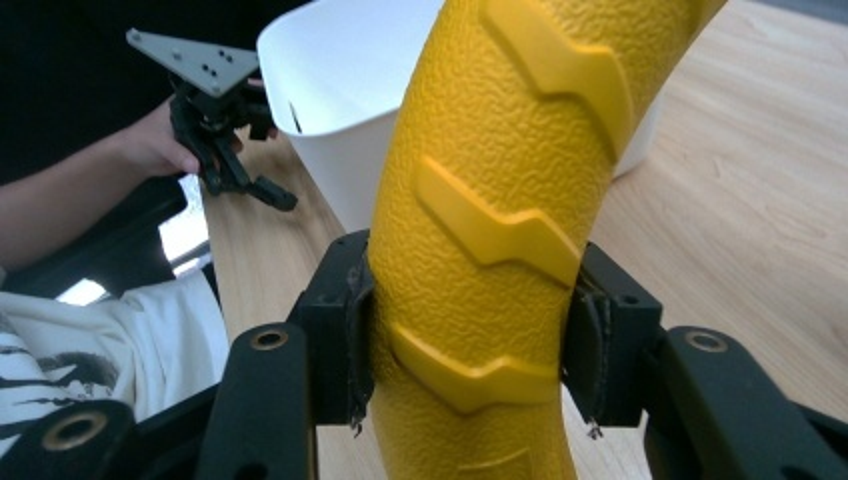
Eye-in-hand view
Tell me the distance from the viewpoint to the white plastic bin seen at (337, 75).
38.3 cm.

